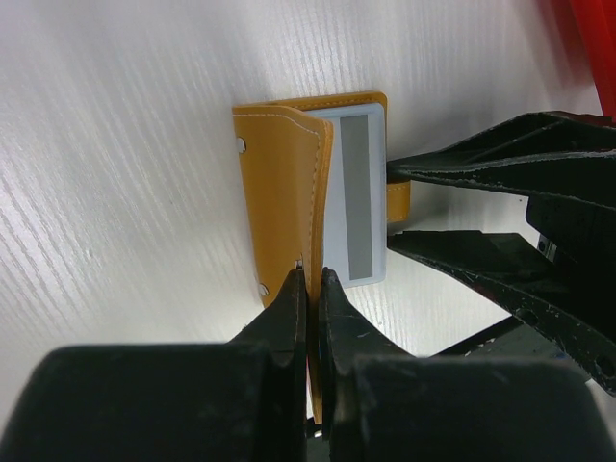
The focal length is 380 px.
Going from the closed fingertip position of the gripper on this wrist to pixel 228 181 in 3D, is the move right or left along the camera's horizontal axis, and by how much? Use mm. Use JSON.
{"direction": "left", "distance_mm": 39}

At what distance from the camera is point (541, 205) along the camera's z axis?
192mm

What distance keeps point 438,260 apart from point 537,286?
4.4 centimetres

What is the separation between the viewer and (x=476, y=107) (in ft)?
0.675

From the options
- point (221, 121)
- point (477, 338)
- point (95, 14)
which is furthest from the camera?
point (477, 338)

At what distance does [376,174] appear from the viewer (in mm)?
178

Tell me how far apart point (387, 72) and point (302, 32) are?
4.6 centimetres

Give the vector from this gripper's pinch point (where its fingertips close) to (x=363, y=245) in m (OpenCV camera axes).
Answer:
(0.025, -0.012, 0.042)

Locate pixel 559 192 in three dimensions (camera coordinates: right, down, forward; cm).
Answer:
(9.2, -1.5, 13.9)

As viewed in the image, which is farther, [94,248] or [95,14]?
[94,248]

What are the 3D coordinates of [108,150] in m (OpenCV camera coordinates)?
(-0.082, -0.032, 0.149)

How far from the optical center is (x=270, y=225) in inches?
6.63

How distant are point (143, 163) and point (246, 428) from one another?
0.482 feet

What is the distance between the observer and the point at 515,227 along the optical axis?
253mm

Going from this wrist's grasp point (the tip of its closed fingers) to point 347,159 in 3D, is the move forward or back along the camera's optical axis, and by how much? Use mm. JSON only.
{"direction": "forward", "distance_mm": 23}

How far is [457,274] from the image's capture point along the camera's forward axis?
180 mm

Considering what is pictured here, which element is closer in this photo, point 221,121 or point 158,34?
point 158,34

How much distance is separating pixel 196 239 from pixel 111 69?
0.077 meters

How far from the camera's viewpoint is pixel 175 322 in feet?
0.616

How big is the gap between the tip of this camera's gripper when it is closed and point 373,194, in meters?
0.057

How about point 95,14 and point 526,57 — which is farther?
point 526,57

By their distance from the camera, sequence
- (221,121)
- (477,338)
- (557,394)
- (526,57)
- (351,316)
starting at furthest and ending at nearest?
(477,338)
(526,57)
(221,121)
(351,316)
(557,394)

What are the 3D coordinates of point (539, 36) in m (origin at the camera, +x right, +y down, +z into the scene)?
(0.124, -0.107, 0.203)

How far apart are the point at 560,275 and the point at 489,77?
110 millimetres

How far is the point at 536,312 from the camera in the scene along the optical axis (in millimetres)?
158

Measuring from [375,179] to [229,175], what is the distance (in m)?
0.068

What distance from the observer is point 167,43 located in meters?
0.143
